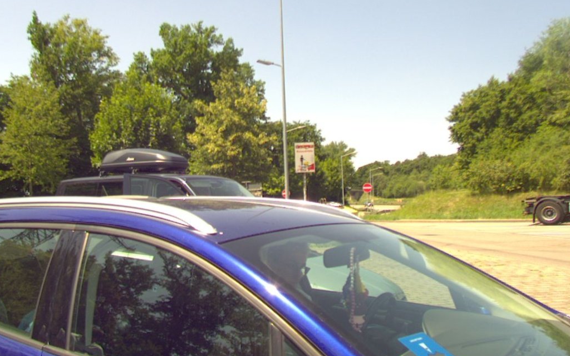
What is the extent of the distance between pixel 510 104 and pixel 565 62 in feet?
15.2

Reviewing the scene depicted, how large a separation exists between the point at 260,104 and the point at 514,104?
30.8 meters

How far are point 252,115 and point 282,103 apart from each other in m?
3.48

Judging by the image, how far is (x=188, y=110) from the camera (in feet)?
221

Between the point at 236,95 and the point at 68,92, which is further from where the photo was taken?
the point at 68,92

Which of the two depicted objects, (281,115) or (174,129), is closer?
(281,115)

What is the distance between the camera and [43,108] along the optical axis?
29.6m

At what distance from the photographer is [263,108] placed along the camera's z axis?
80.3ft

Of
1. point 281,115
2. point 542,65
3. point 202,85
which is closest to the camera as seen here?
point 281,115

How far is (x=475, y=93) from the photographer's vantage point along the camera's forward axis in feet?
175

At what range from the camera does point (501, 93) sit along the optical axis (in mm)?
50417

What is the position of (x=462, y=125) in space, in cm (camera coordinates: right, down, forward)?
(1476, -433, 5041)

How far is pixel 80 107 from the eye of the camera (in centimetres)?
5030

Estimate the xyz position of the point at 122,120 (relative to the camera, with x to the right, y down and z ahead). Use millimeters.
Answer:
(-10131, -3465, 33591)

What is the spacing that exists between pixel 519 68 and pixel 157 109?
111ft

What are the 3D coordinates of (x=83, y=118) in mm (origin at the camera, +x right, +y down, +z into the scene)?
(-18750, -5467, 49721)

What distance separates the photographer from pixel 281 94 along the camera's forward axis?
1086 inches

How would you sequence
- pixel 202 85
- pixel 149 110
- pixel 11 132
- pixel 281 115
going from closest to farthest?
pixel 281 115, pixel 11 132, pixel 149 110, pixel 202 85

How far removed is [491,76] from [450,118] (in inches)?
185

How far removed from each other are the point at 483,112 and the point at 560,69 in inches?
238

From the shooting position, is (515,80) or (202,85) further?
(202,85)

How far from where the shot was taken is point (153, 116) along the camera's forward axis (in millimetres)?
34500

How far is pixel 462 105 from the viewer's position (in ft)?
171
